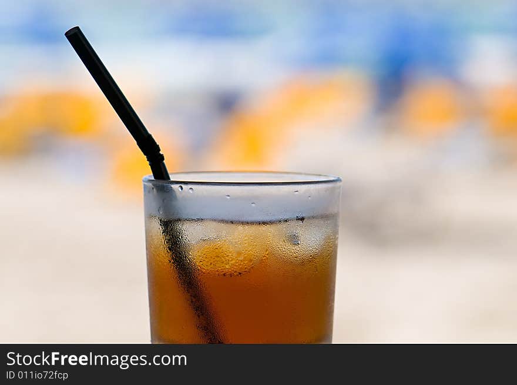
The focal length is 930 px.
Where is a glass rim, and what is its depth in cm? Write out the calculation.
Pixel: (249, 174)
Edges: (142, 180), (339, 178)
Apparent span = √((339 − 142)² + (180 − 178)²) = 197 px
True span ≈ 8.5 cm
Depth = focal length × true span / apparent span = 930 × 8.5 / 197 = 40.1 cm
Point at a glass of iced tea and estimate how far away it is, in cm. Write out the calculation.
Pixel: (242, 257)
Edges: (147, 260), (335, 253)
Apparent span = √((335 − 147)² + (260 − 253)²) = 188 px
True span ≈ 7.3 cm
Depth = focal length × true span / apparent span = 930 × 7.3 / 188 = 36.1 cm
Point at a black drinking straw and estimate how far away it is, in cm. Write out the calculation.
Pixel: (158, 172)
Edges: (76, 26), (220, 341)
Apparent span = √((220 − 76)² + (341 − 26)²) = 346 px
True span ≈ 13.6 cm
Depth = focal length × true span / apparent span = 930 × 13.6 / 346 = 36.6 cm
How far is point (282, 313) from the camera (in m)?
0.358
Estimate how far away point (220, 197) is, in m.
0.353
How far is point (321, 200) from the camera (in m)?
0.369
